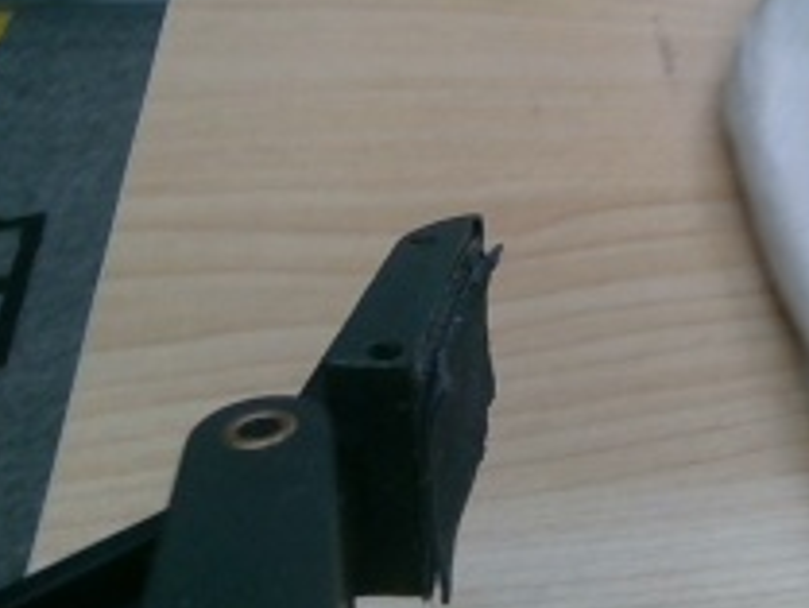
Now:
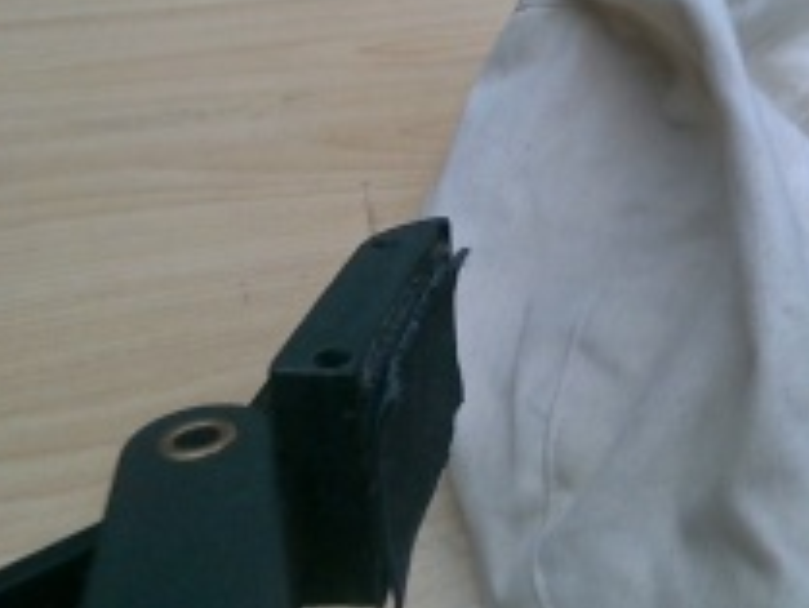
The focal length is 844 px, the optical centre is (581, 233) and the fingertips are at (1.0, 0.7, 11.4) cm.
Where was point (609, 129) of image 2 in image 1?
out of view
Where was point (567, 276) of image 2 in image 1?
out of view
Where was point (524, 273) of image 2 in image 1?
out of view
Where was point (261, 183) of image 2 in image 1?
[544, 2]
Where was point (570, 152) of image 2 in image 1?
out of view
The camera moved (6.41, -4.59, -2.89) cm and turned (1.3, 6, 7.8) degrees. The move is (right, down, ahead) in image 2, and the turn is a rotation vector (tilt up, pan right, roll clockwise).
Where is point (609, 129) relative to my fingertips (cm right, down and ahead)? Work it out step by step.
In image 1: out of view, so can't triangulate
Depth by eye: about 26.4 cm
Right of the camera = (x - centre x) * depth / focal length = (609 - 581) * 26.4 / 844 = 0.9 cm
Down from the camera = (y - centre y) * depth / focal length = (129 - 233) * 26.4 / 844 = -3.3 cm
Offset = (right, down, depth) - fingertips = (0.9, -3.3, 26.4) - (1.0, 0.7, 11.4) = (-0.1, -4.0, 15.0) cm
Is that point where the fingertips would close? no
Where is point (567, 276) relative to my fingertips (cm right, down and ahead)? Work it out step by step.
In image 1: out of view, so can't triangulate
Depth by eye: about 24.4 cm
Right of the camera = (x - centre x) * depth / focal length = (567 - 581) * 24.4 / 844 = -0.4 cm
Down from the camera = (y - centre y) * depth / focal length = (276 - 233) * 24.4 / 844 = 1.2 cm
Offset = (right, down, depth) - fingertips = (-0.4, 1.2, 24.4) - (1.0, 0.7, 11.4) = (-1.4, 0.5, 13.0) cm
Is that point where the fingertips would close? no
